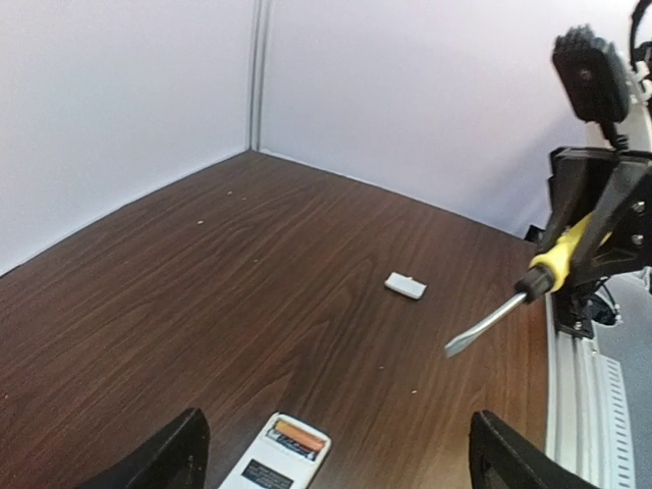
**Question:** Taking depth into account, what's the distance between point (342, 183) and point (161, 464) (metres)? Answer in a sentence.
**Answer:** The distance is about 0.665 meters.

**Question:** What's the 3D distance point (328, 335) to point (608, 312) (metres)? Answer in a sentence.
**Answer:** That's roughly 0.475 meters.

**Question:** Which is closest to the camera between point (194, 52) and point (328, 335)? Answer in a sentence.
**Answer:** That would be point (328, 335).

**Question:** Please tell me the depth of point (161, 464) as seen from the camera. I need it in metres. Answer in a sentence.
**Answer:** I'd say 0.064 meters.

